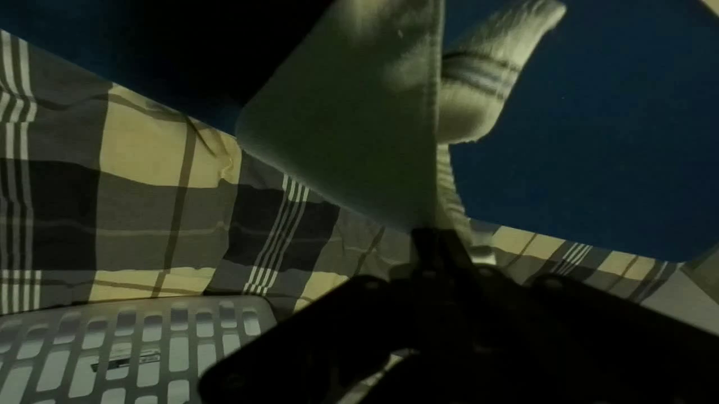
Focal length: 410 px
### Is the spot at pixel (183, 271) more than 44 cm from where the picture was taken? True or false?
True

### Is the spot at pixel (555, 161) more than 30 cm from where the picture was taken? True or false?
True

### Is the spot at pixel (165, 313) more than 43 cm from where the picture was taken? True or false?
True

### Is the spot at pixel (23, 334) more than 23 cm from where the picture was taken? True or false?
True

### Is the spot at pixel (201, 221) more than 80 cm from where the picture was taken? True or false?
False

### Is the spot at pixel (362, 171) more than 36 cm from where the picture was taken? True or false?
False

